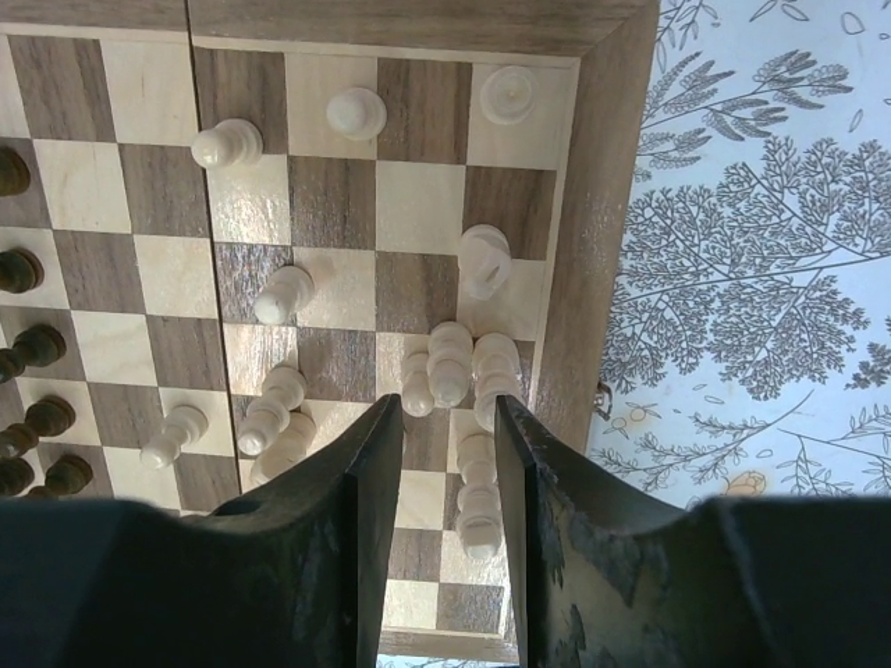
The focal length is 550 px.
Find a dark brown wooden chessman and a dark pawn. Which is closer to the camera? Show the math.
Dark brown wooden chessman: at (70, 473), depth ≈ 22.6 cm
Dark pawn: at (38, 347), depth ≈ 20.2 cm
Compare the depths: 20.2 < 22.6
Closer to the camera: dark pawn
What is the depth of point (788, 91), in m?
0.19
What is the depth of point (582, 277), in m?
0.19
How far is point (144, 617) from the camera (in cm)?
3.5
